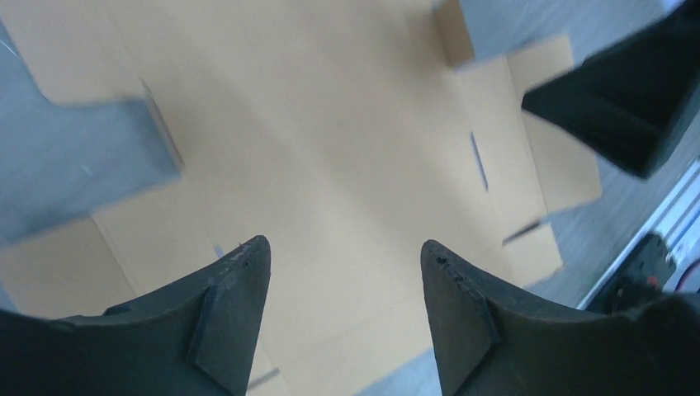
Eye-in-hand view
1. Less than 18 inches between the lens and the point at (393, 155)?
yes
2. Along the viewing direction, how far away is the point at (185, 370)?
Maybe 72 millimeters.
